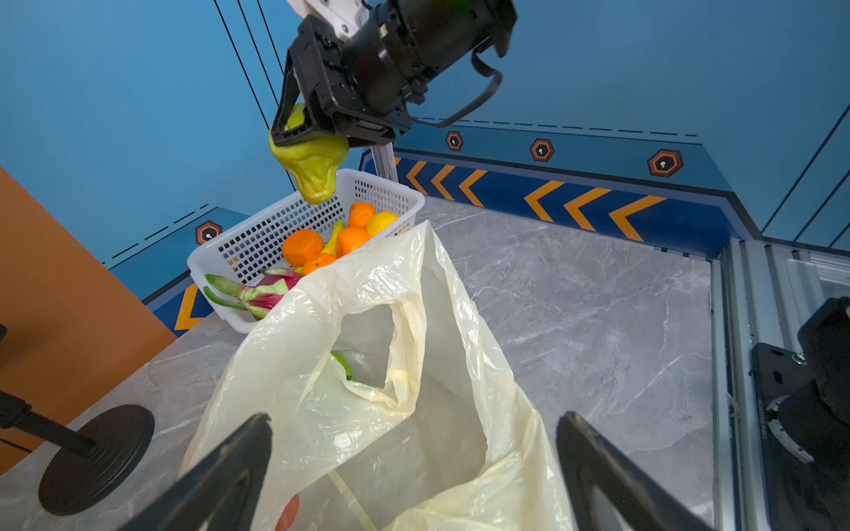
Operator: Holding the gripper still, which way must the green bumpy fruit located at (311, 159) be shifted, left or right as the camera sees it, to end up at the gripper?
a. left b. right
Robot: b
Operator: If the gripper must move away from the green bumpy fruit located at (311, 159), should it shift right or left in this view?
a. left b. right
Robot: b
